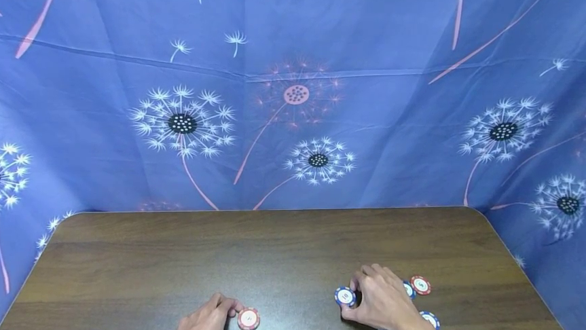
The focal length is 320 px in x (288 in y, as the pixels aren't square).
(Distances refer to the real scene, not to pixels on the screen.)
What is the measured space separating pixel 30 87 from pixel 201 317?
487mm

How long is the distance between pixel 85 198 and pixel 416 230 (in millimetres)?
766

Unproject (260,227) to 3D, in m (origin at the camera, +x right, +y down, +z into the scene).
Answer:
(-0.077, 0.159, 0.739)

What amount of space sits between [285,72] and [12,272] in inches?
25.44

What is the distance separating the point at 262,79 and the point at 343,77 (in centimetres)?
13.0

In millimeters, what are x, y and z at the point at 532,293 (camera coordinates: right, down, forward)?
(486, 287, 682)

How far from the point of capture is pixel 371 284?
566 mm

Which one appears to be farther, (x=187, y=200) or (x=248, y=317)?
(x=187, y=200)

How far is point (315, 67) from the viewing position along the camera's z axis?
48.7cm

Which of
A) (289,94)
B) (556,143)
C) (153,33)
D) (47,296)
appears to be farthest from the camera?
(556,143)

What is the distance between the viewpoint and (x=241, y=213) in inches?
30.03

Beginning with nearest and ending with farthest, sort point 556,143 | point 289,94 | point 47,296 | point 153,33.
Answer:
point 153,33 → point 289,94 → point 47,296 → point 556,143

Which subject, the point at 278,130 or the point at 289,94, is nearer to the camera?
the point at 289,94

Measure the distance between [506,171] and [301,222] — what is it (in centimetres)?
49.2

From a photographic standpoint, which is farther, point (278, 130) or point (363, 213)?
point (363, 213)

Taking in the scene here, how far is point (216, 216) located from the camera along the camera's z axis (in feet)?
2.45

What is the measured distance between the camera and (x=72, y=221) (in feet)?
2.32

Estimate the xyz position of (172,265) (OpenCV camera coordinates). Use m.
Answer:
(-0.248, 0.229, 0.649)

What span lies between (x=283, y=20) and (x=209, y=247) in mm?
527

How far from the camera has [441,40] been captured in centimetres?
46.4

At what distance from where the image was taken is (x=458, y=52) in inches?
19.13

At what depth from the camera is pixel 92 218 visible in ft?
2.35

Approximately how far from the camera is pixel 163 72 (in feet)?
1.54
